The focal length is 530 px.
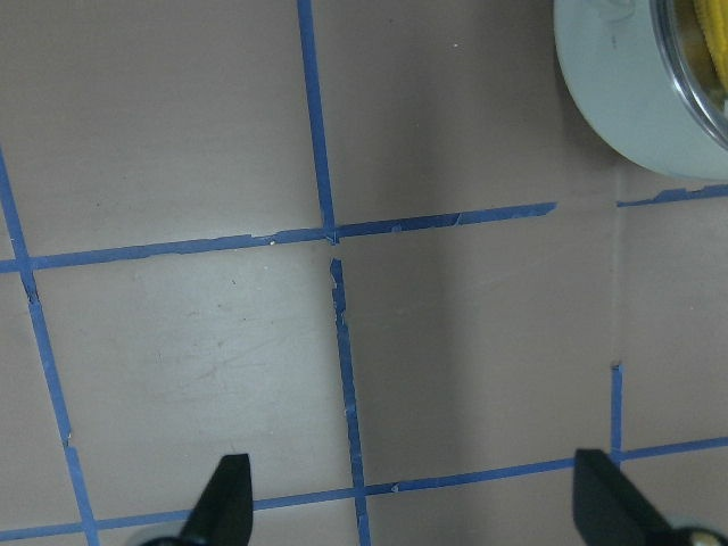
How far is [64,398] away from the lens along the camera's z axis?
43.6 centimetres

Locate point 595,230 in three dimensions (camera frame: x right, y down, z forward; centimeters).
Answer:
(18.9, -3.7, 43.7)

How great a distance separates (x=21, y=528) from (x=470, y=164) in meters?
0.496

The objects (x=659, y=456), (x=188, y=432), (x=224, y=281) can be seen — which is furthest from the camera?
(x=659, y=456)

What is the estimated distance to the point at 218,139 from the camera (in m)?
0.398

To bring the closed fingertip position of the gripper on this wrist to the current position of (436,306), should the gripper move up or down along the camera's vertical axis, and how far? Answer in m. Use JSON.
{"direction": "up", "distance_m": 0.031}

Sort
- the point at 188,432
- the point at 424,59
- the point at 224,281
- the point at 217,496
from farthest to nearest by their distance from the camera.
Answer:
1. the point at 188,432
2. the point at 224,281
3. the point at 424,59
4. the point at 217,496

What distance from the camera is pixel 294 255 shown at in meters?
0.423

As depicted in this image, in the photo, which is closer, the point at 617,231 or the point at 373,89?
the point at 373,89

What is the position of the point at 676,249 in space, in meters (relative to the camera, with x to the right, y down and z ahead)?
(0.262, -0.022, 0.447)

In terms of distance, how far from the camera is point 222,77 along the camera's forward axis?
0.388m

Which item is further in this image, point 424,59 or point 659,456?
point 659,456

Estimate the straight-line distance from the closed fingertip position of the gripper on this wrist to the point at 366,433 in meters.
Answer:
0.316

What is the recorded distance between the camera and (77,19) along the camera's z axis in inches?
14.61

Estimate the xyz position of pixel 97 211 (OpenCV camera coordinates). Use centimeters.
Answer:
(-20.6, -4.9, 40.3)

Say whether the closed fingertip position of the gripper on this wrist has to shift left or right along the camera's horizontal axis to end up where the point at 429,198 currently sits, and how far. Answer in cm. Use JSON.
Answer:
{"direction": "right", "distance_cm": 3.7}

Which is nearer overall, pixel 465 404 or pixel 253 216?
pixel 253 216

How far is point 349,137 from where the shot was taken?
405 millimetres

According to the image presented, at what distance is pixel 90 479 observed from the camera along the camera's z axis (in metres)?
0.454

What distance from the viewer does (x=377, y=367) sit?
45.1 centimetres

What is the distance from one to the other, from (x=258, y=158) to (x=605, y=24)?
0.816 ft

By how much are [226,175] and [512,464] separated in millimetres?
356

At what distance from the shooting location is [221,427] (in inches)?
17.81

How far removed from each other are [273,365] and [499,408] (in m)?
0.203

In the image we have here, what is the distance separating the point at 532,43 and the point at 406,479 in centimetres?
38.0

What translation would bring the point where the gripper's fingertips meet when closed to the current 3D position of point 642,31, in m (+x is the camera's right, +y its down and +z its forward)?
(0.136, -0.189, 0.123)

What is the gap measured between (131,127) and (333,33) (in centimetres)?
16.5
